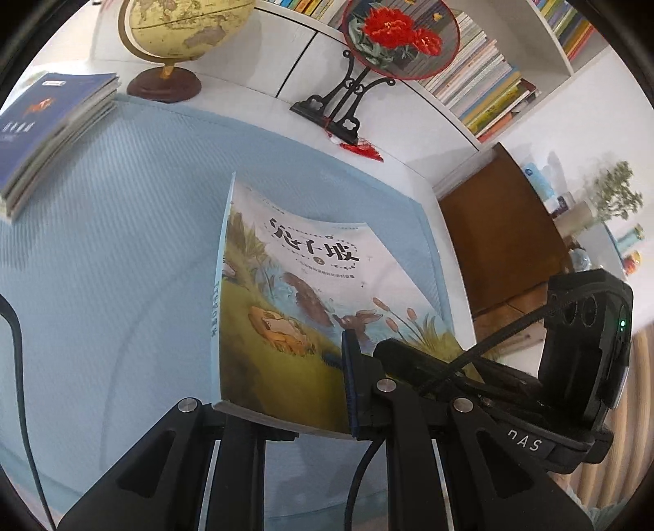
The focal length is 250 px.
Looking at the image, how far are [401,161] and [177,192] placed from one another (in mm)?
516

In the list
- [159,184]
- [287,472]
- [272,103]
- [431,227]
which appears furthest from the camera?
[431,227]

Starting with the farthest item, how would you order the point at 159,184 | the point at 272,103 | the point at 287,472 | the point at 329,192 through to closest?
1. the point at 272,103
2. the point at 329,192
3. the point at 159,184
4. the point at 287,472

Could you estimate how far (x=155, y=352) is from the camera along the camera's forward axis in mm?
146

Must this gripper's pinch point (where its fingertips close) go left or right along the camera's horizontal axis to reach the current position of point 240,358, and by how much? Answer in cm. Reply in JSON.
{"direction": "left", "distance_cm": 2.7}

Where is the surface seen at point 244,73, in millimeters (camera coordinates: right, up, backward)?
(-152, 380, -350)

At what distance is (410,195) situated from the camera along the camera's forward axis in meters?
0.482

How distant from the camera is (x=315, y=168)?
13.34 inches

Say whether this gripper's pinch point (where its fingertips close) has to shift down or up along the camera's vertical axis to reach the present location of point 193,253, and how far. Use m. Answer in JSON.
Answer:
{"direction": "up", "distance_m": 0.050}

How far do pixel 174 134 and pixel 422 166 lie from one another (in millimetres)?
549

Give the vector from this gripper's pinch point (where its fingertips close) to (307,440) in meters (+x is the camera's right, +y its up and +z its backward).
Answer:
(-0.014, -0.105, -0.044)

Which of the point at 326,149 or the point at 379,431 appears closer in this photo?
the point at 379,431

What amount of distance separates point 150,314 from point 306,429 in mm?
150

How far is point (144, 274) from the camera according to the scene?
6.41 inches

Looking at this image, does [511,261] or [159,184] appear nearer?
[159,184]

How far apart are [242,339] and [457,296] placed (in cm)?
42.1

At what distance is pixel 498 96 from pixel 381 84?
0.316 meters

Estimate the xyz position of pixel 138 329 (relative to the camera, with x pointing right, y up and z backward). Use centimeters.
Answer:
(-13.7, -4.2, -14.4)

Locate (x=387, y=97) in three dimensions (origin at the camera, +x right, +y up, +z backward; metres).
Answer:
(0.127, 0.351, -0.405)

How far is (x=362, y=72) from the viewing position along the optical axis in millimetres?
335

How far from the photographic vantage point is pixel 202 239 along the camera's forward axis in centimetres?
20.4

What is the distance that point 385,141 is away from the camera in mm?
503

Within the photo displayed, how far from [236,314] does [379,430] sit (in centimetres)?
6.6

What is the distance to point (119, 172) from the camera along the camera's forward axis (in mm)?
176

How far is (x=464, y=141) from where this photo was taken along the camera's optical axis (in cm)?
48.0

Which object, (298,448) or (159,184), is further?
(159,184)

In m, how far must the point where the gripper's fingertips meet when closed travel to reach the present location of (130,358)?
0.141
